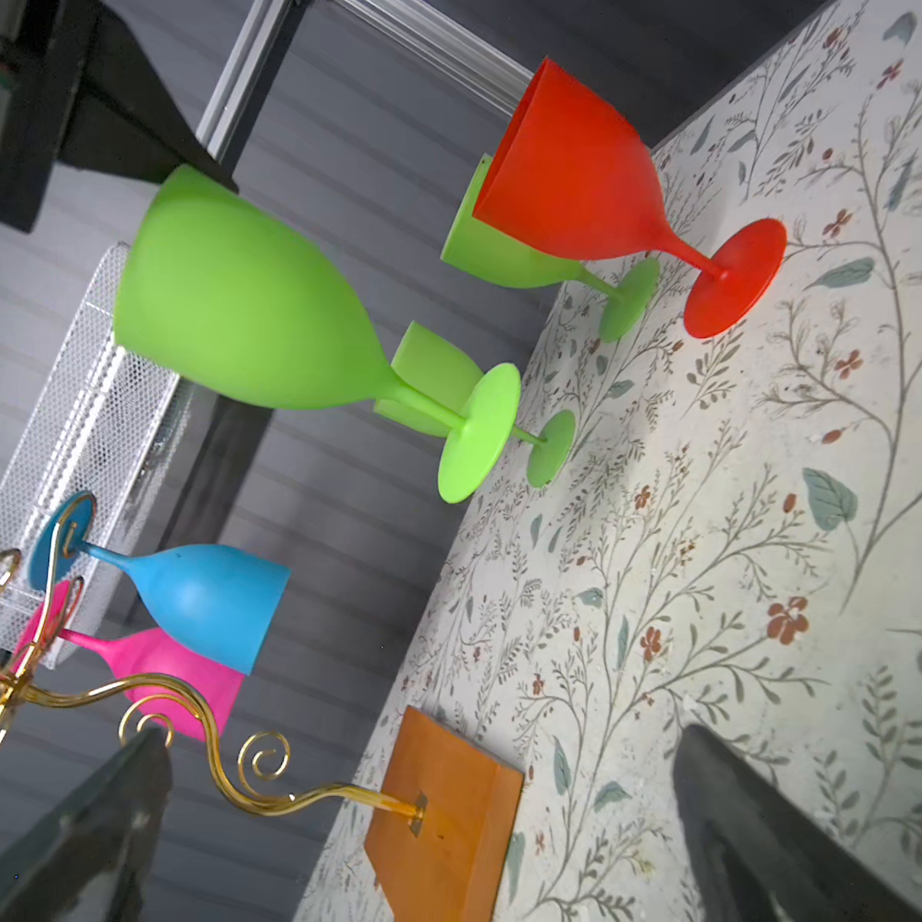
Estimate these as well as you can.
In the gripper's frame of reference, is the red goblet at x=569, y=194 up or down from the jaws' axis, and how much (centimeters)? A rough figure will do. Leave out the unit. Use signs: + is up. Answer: 8
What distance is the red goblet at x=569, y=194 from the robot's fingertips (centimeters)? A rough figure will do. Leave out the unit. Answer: 27
